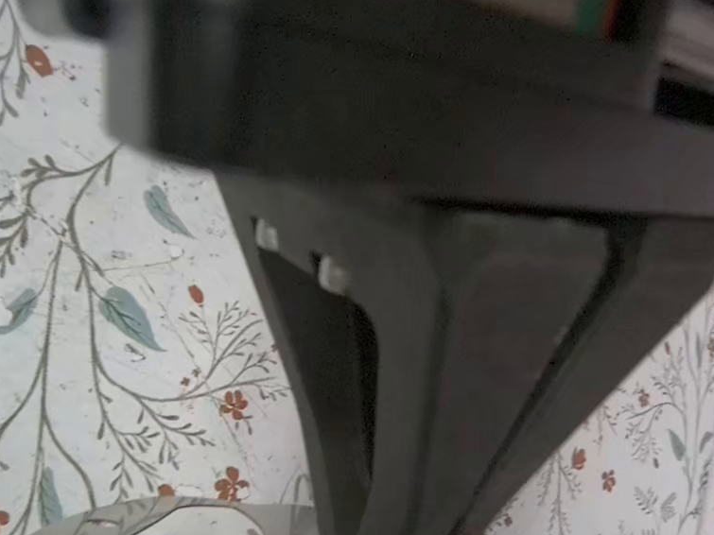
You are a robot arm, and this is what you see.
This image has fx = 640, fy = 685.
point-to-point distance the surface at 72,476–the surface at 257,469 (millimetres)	80
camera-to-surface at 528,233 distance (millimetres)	61
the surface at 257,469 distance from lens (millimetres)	295
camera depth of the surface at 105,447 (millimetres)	261
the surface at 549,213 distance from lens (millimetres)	64
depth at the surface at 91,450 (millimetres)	258
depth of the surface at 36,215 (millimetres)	259
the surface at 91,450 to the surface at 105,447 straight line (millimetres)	6
